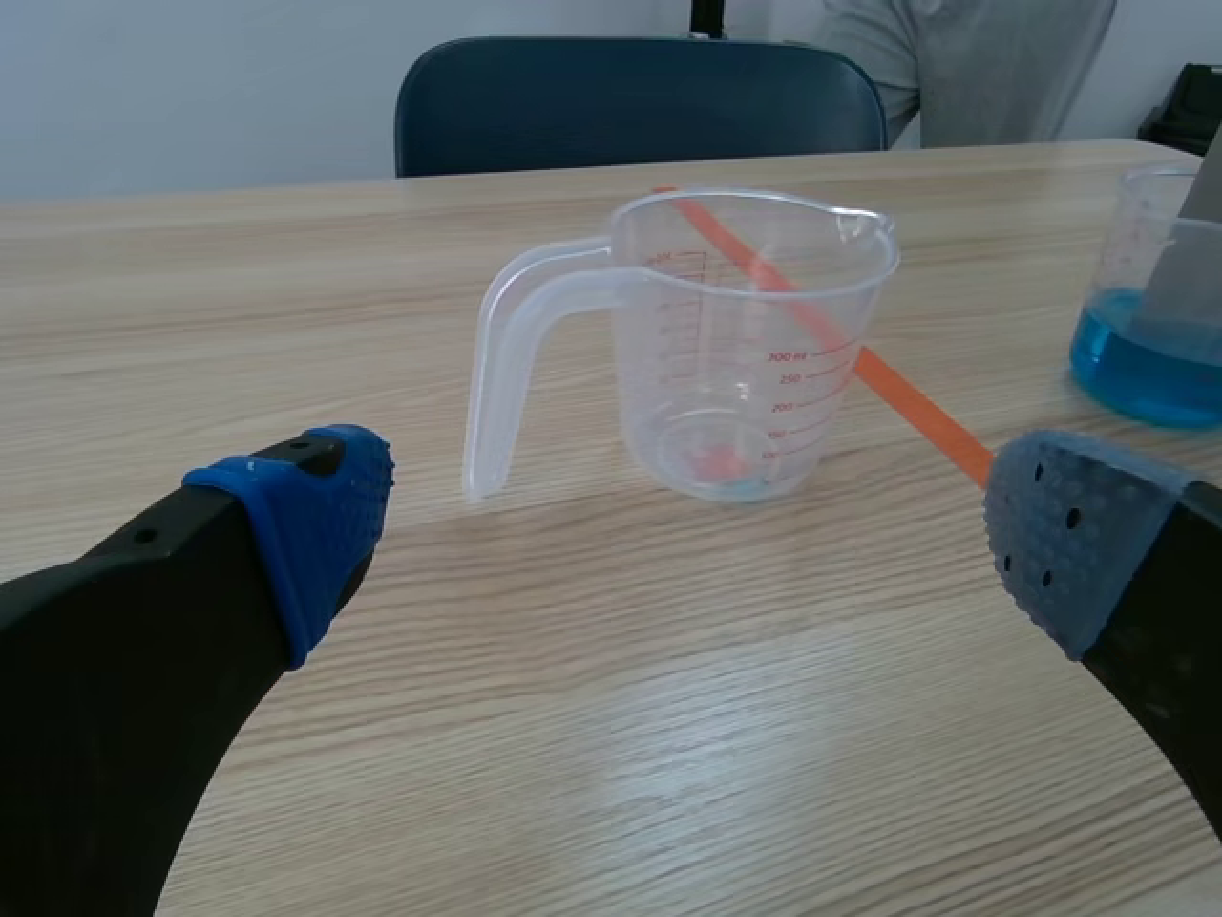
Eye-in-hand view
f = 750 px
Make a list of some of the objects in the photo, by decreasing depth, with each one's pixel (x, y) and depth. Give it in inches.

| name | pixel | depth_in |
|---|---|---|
| dark blue chair | [497, 104] | 24.8 |
| orange tape strip | [940, 428] | 12.5 |
| clear beaker | [1146, 344] | 12.2 |
| clear plastic measuring cup | [741, 318] | 8.6 |

